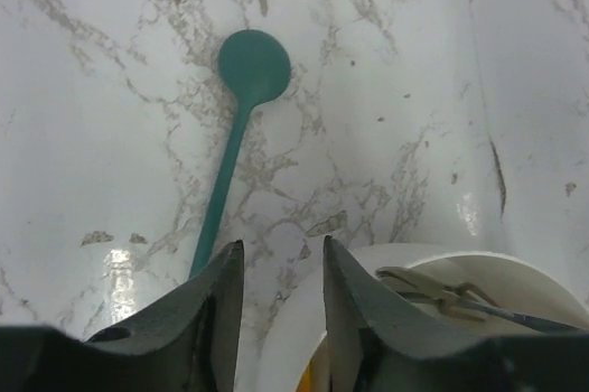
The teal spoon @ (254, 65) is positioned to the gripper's left.
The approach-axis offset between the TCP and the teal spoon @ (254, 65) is 5 in.
